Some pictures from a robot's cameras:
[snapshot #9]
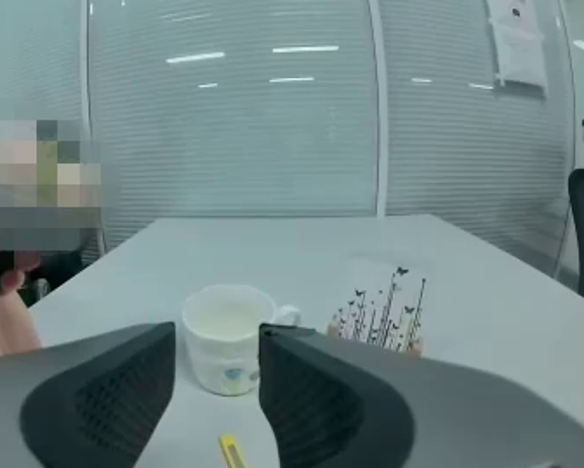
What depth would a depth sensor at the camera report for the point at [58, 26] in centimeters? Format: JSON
{"value_cm": 60}
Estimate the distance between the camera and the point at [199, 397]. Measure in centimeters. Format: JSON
{"value_cm": 26}
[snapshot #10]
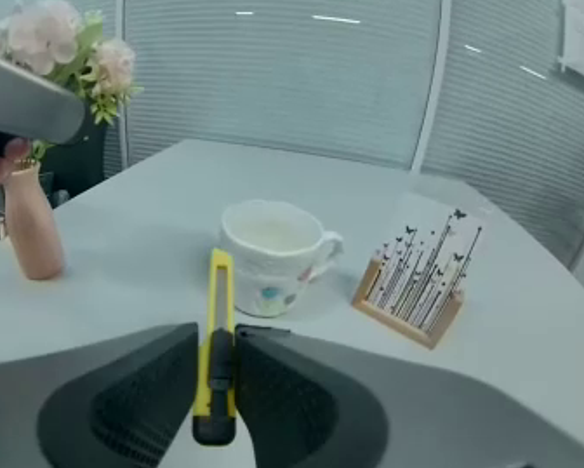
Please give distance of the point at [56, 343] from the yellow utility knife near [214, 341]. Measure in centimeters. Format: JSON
{"value_cm": 19}
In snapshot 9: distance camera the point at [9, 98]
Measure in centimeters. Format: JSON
{"value_cm": 66}
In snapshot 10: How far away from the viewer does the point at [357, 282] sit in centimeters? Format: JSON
{"value_cm": 35}
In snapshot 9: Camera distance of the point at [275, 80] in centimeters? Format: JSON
{"value_cm": 81}
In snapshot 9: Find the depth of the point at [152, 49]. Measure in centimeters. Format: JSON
{"value_cm": 71}
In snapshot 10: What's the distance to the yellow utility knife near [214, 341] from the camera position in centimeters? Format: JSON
{"value_cm": 12}
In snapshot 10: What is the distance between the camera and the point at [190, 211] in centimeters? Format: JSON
{"value_cm": 42}
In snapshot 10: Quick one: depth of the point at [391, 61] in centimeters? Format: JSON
{"value_cm": 74}
